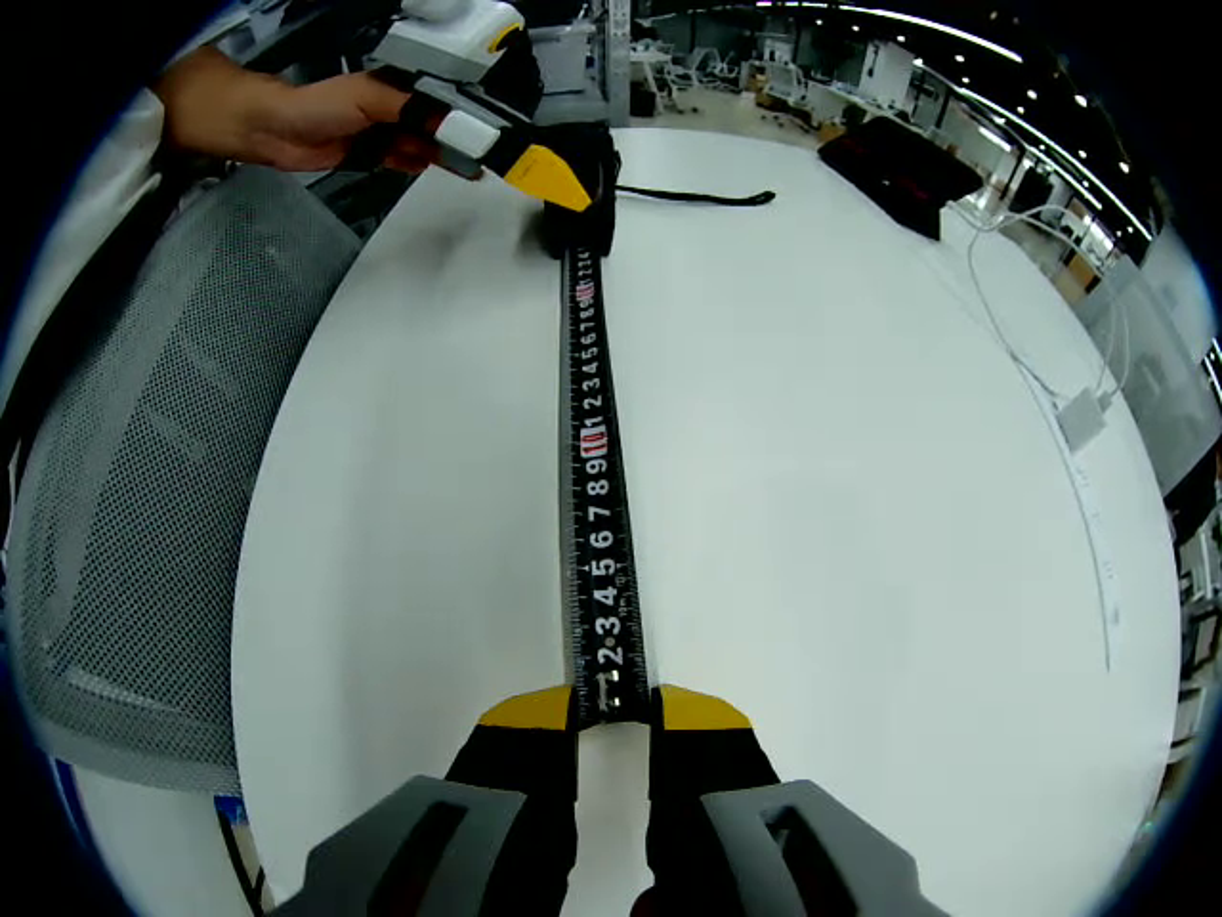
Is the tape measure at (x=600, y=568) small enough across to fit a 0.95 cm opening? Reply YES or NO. NO
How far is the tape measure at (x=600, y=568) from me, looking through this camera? It's 13.3 cm away.
